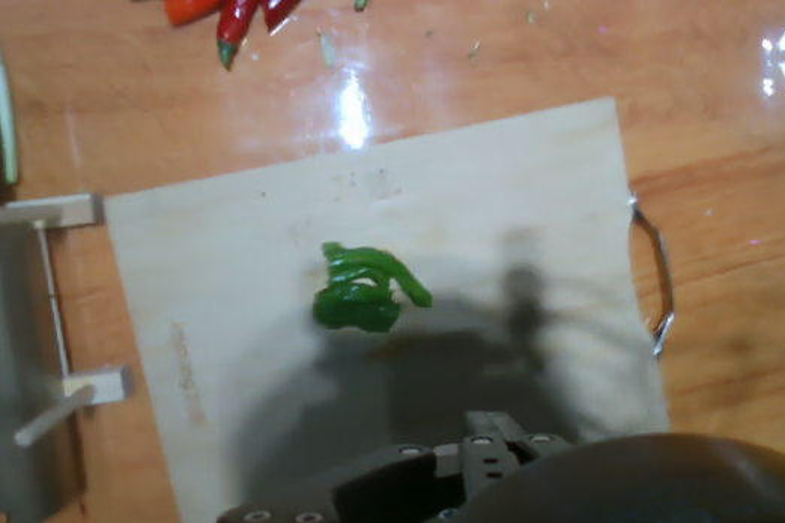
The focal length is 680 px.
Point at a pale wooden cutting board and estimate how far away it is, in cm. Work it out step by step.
Location: (489, 200)
Edges: (145, 371), (630, 273)
Size in pixels = √((630 − 145)² + (371 − 273)²) = 495 px
True size ≈ 32.3 cm
Depth = focal length × true size ÷ size in pixels = 680 × 32.3 ÷ 495 = 44.4 cm
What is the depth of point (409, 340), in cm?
44.7
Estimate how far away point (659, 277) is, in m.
0.467
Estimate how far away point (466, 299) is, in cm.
44.6
